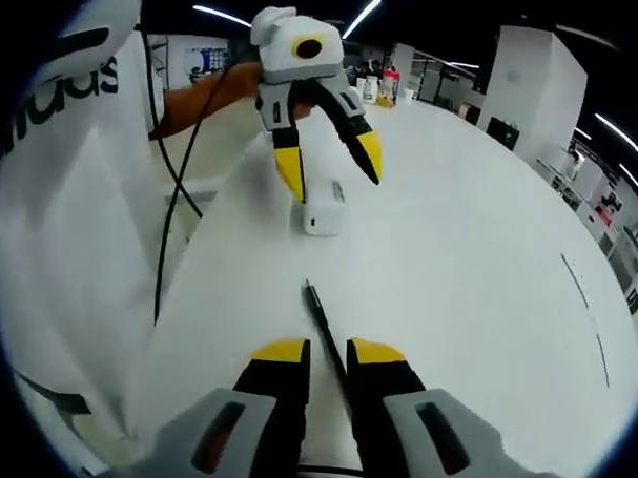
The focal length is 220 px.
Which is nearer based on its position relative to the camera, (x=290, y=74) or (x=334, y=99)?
(x=290, y=74)

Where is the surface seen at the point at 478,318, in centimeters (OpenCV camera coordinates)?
(14.1, 7.0, 14.9)

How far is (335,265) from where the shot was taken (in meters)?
0.183

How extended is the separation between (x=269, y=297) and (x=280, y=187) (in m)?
0.148

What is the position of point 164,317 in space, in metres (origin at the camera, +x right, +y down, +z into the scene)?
(-0.119, 0.059, 0.131)

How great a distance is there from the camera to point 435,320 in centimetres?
15.0

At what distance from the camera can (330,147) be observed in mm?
367

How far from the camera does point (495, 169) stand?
466 mm

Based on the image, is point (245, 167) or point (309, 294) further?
point (245, 167)

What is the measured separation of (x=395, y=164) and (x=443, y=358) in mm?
310

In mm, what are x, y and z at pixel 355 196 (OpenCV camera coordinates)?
(44, -50, 259)

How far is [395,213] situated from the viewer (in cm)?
24.2

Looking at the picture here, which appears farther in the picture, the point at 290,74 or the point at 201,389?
the point at 290,74

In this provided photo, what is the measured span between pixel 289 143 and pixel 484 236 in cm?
25.9

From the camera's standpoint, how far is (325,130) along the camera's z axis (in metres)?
0.440

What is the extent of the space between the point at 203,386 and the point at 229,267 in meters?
0.097

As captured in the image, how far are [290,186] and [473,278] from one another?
7.80 inches

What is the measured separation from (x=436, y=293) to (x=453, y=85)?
759.0 centimetres

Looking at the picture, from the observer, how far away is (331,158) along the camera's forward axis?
333 millimetres

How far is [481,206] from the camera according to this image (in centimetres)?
28.9

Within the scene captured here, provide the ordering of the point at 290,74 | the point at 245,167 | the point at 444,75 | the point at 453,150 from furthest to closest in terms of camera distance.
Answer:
the point at 444,75, the point at 453,150, the point at 245,167, the point at 290,74

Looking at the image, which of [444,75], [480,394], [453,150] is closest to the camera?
[480,394]

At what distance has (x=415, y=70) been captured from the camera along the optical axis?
542.3 centimetres
